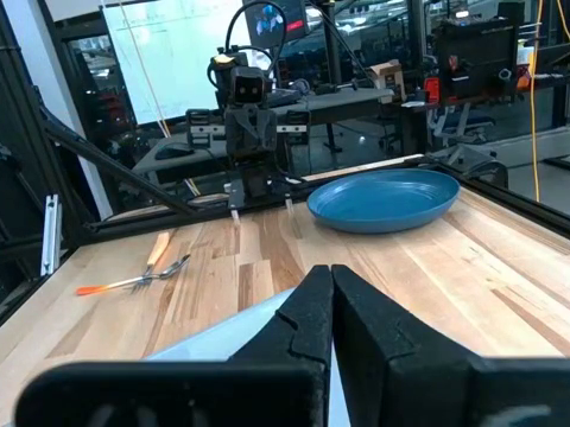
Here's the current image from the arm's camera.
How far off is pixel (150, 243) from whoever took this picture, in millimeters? 705 millimeters
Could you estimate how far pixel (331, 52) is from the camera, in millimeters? 1517 millimeters
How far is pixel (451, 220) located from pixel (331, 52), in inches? 45.0 inches
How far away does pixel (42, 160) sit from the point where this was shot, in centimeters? 68.9 centimeters
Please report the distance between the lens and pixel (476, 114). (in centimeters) 364.4 centimeters
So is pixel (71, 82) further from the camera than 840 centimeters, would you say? no
